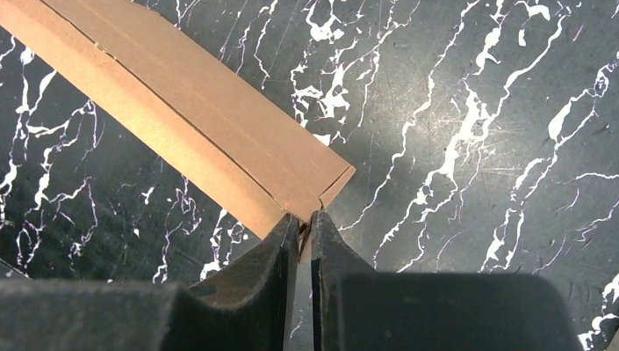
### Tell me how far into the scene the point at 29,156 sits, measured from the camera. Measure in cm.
The point at 29,156 sits about 34.4cm away.

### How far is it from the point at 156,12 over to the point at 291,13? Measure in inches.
Somewhere around 4.2in.

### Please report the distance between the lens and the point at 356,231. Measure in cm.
Around 29.6cm.

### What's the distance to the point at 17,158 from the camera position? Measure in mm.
The camera is 347mm from the point at 17,158.

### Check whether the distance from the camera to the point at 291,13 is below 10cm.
no

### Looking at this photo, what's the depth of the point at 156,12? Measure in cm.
It's 30.1cm away.

